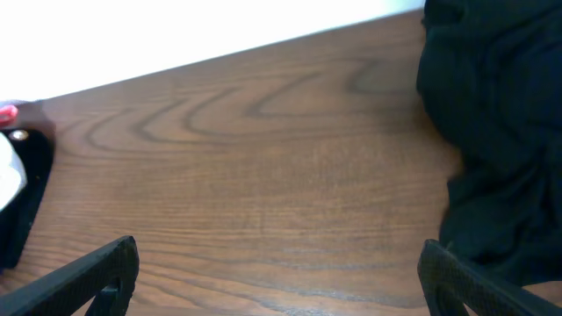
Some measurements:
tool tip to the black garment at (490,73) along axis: 0.209 meters.
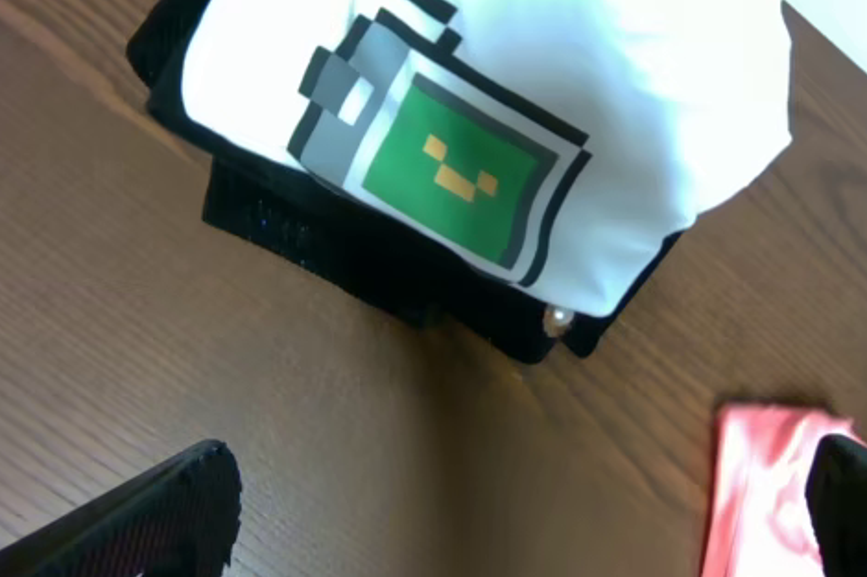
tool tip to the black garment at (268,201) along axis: 0.164 meters.
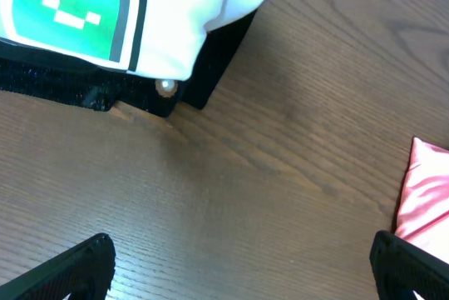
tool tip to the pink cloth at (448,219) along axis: 0.197 meters.
